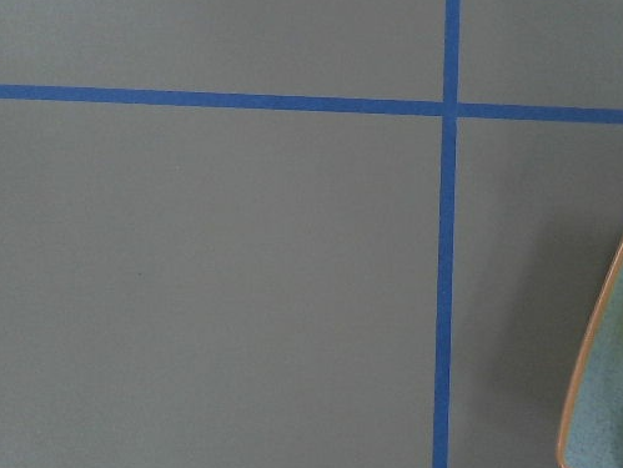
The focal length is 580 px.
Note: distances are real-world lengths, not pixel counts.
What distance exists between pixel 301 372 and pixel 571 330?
7.28 inches

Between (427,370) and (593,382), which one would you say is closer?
(593,382)

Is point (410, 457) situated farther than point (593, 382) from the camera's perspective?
Yes

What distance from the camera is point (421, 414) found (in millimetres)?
395

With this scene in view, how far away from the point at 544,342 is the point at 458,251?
84mm

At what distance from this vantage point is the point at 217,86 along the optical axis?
1.326ft

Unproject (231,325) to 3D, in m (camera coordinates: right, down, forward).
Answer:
(-0.055, 0.063, 0.397)

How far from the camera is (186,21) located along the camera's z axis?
1.331 ft

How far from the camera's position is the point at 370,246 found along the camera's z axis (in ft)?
1.313

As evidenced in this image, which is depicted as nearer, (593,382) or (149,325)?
(593,382)

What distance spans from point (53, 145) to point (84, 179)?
3.3cm

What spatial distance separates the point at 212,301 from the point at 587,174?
272 mm

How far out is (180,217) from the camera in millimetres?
400

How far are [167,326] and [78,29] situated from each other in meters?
0.220

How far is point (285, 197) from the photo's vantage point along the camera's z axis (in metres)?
0.401

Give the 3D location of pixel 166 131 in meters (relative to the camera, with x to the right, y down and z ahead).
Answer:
(-0.101, -0.072, 0.402)

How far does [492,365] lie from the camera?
0.397m

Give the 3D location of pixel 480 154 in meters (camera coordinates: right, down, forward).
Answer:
(0.116, -0.055, 0.404)

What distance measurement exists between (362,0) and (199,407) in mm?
305

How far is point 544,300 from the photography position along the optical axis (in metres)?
0.399

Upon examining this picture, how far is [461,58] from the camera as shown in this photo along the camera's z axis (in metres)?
0.407
